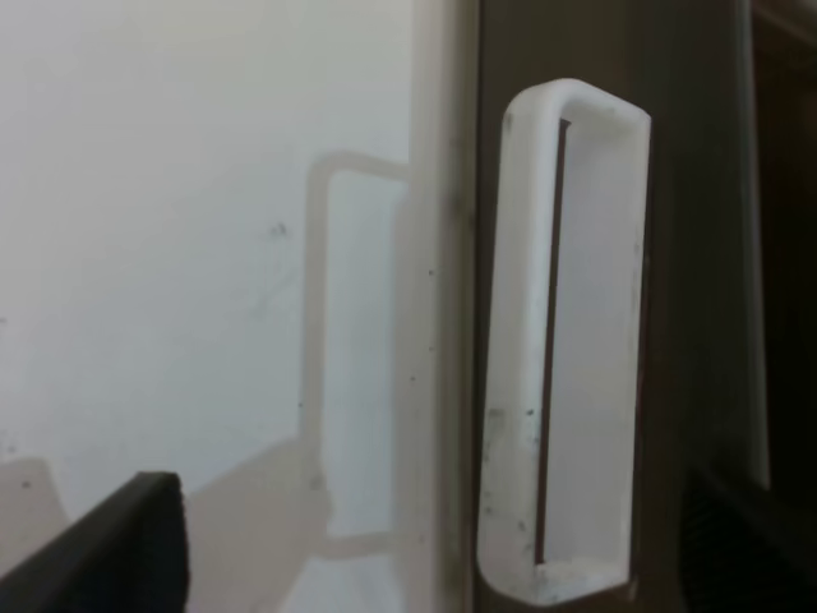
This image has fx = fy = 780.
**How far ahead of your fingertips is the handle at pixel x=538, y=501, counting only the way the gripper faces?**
19 millimeters

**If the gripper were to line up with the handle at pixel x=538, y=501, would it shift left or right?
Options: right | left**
right

